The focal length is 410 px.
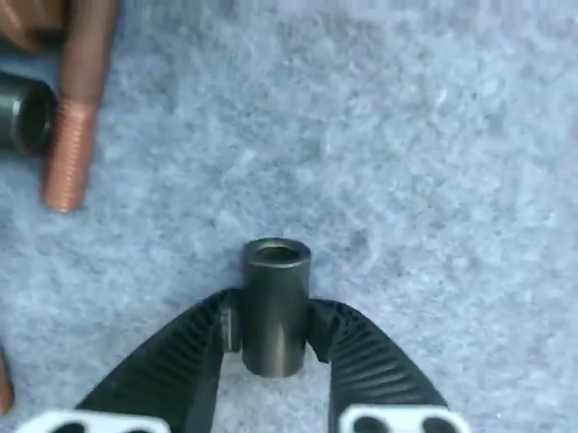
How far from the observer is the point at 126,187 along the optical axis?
0.389 feet

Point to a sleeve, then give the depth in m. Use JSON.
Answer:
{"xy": [23, 109], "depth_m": 0.098}

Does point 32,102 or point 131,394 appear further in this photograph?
point 32,102

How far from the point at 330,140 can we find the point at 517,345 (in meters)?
0.09

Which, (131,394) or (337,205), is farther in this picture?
(337,205)

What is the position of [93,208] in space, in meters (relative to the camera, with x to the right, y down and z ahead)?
(-0.060, -0.002, 0.120)

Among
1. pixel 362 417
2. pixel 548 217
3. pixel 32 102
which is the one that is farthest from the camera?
pixel 548 217

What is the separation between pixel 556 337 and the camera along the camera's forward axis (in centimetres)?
13.6

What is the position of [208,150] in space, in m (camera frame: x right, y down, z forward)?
(-0.025, -0.019, 0.116)

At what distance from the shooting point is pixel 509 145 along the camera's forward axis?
0.12m

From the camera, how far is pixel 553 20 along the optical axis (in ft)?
0.35

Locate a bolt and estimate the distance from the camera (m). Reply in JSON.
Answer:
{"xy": [77, 116], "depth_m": 0.106}

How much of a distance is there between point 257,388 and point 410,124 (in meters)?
0.10

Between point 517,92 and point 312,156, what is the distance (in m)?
0.06

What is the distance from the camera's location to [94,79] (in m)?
0.10

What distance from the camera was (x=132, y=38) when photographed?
0.11 m

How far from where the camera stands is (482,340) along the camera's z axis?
5.35 inches

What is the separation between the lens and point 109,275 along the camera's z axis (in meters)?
0.13
